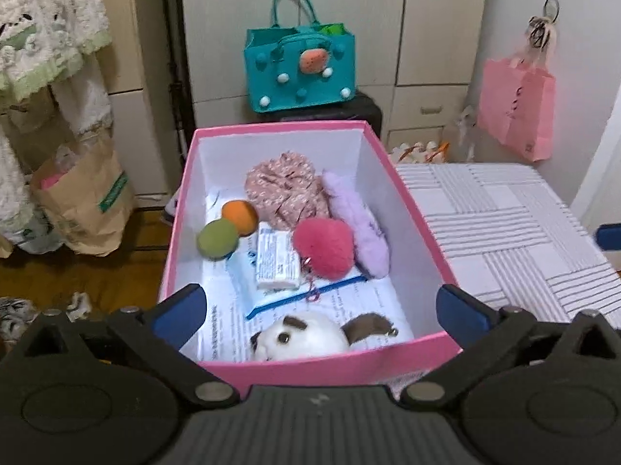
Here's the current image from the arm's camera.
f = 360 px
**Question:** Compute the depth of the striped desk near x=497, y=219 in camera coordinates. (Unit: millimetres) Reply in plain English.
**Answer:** The striped desk near x=497, y=219 sits 448 millimetres from the camera.

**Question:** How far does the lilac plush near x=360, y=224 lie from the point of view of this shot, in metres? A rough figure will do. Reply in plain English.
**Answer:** From the lens, the lilac plush near x=360, y=224 is about 0.35 metres away.

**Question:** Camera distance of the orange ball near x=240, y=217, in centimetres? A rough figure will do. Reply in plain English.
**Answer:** The orange ball near x=240, y=217 sits 38 centimetres from the camera.

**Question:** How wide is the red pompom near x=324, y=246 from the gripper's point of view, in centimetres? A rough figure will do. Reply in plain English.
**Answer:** The physical width of the red pompom near x=324, y=246 comes out to 5 centimetres.

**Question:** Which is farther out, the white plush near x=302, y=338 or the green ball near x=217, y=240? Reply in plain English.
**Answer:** Of the white plush near x=302, y=338 and the green ball near x=217, y=240, the one sitting further away is the green ball.

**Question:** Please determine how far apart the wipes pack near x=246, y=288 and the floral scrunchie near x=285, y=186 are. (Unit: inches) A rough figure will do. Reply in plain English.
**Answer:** The floral scrunchie near x=285, y=186 lies at a distance from the wipes pack near x=246, y=288 of about 4 inches.

